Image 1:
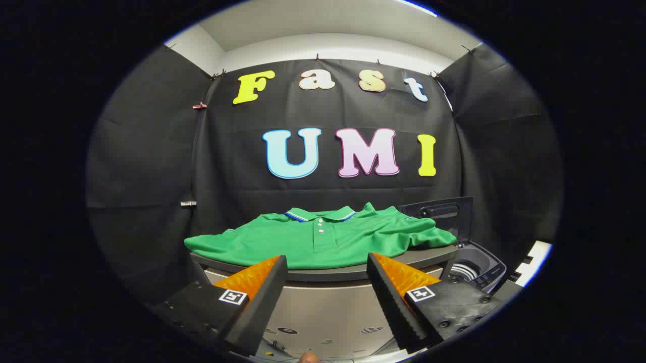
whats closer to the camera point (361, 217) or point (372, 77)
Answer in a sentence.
Between point (361, 217) and point (372, 77), the one closer to the camera is point (361, 217).

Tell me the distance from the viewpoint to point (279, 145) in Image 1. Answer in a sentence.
Measured from the camera, point (279, 145) in Image 1 is 85.1 cm away.

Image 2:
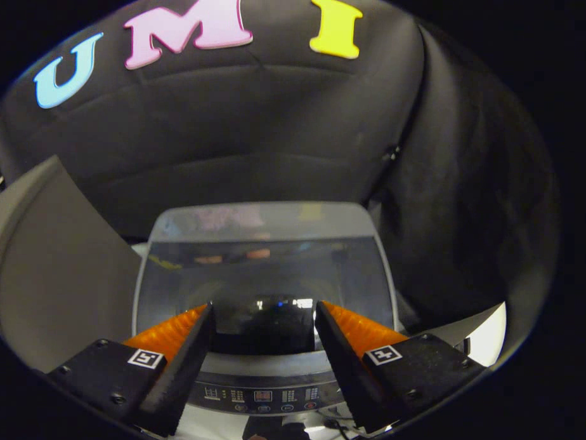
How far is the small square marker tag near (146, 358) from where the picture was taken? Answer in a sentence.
The estimated depth of the small square marker tag near (146, 358) from the camera is 5.4 cm.

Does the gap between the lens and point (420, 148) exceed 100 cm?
nope

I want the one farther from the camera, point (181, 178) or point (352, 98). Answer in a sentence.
When point (181, 178) and point (352, 98) are compared by camera distance, the farther is point (181, 178).

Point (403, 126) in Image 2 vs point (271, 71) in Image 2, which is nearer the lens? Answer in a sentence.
When point (403, 126) in Image 2 and point (271, 71) in Image 2 are compared by distance to the camera, the closer is point (271, 71) in Image 2.

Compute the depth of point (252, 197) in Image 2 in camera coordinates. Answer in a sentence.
The photo places point (252, 197) in Image 2 at a depth of 81.8 cm.

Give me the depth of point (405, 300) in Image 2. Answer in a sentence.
The photo places point (405, 300) in Image 2 at a depth of 86.7 cm.

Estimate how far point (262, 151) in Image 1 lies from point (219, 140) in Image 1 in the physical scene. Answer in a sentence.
A string stretched from point (219, 140) in Image 1 to point (262, 151) in Image 1 would measure 31.1 cm.

